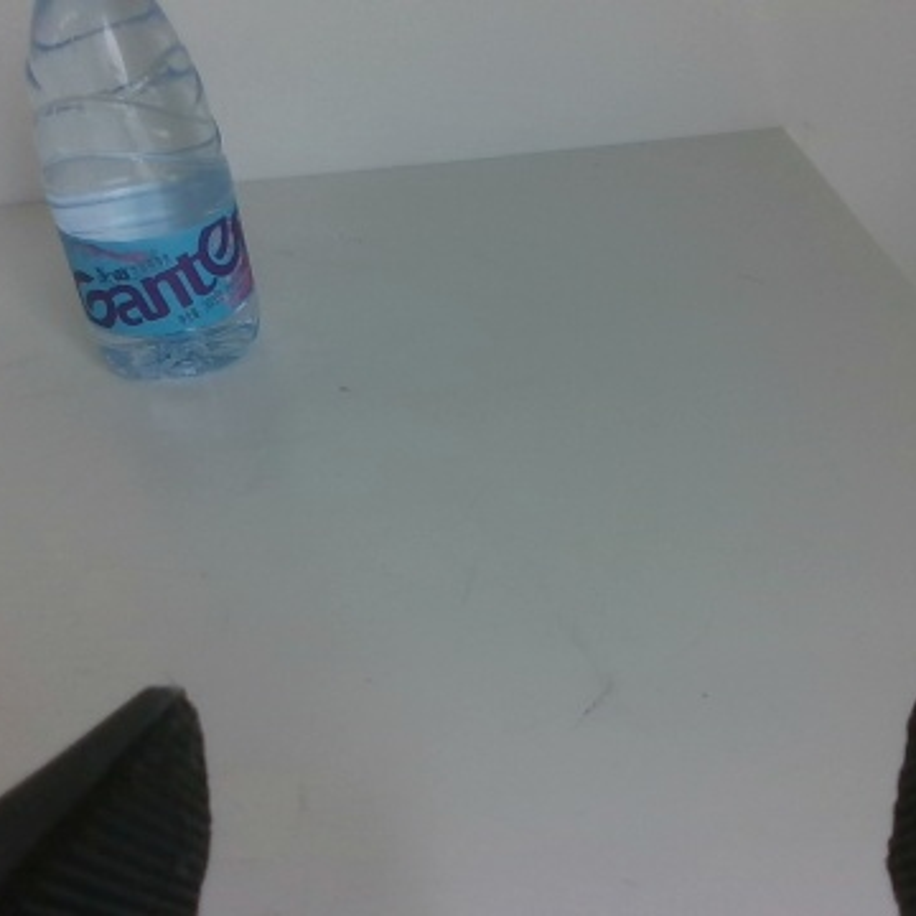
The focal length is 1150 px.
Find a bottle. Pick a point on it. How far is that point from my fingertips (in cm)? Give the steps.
Where the fingertips would meet: at (547, 774), depth ≈ 11.9 cm
Bottle: at (128, 138), depth ≈ 40.6 cm
Forward = object depth - fingertip depth = 40.6 - 11.9 = 28.7 cm
Right of the fingertips ≈ -13.0 cm
Down from the fingertips ≈ -14.7 cm
Straight-line distance = √(forward² + right² + down²) = √(28.7² + (-13.0)² + (-14.7)²) = 34.8 cm
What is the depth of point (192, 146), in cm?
42.4
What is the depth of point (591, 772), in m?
0.285
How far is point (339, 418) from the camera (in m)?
0.433
